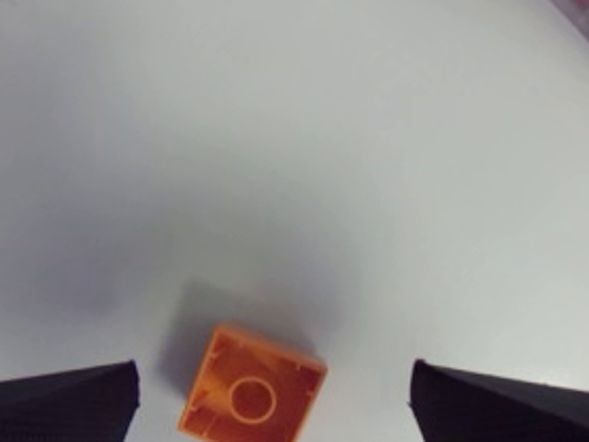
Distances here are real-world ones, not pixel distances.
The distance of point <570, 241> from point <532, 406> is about 105 millimeters.
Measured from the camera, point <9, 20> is 161 millimeters away.
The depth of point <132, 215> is 149 millimeters.
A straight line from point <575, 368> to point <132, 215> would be 157 millimeters long.
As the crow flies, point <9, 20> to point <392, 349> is 191 millimeters.
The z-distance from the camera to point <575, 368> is 140 millimeters.
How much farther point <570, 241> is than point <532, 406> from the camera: 84 millimeters.
